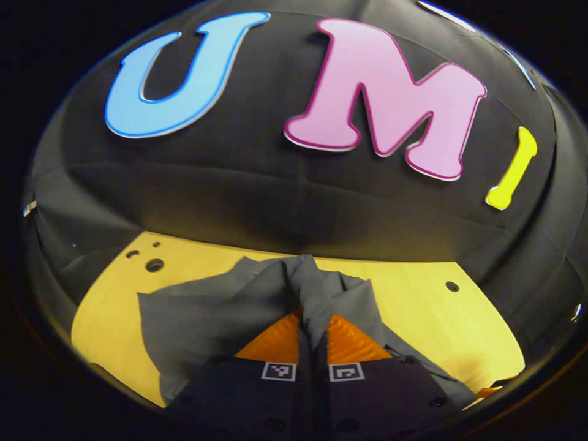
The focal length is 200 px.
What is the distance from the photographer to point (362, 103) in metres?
0.225

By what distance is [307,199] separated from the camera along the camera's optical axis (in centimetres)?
35.9

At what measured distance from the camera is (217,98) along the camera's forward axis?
0.763ft

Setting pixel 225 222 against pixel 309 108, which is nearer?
pixel 309 108

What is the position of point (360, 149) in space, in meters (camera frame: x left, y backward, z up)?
(-0.102, -0.277, 0.129)

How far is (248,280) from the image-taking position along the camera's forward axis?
0.400 meters

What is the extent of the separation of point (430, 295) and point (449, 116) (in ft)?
1.594

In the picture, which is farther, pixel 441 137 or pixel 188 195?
pixel 188 195

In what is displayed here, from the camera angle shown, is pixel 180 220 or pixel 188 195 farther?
pixel 180 220

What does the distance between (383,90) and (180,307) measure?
1.731ft

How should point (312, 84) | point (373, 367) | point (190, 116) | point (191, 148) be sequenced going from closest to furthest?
point (373, 367) → point (312, 84) → point (190, 116) → point (191, 148)

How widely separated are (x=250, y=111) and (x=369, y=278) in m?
0.470

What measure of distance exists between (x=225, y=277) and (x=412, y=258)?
0.514m

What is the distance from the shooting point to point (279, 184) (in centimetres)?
33.9

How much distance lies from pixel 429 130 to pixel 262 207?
1.141 ft

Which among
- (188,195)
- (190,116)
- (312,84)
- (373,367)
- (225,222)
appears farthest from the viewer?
(225,222)

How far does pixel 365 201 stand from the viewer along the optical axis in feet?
1.152

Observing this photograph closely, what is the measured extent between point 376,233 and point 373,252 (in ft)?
0.280

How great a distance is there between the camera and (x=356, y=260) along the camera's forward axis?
517mm

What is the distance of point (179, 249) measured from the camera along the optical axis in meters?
0.476

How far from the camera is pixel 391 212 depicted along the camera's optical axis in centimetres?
36.7

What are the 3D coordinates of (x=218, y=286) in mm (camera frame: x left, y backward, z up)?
(163, -372, -157)

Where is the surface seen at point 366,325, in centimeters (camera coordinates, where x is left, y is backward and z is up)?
(-13.2, -30.3, -22.6)
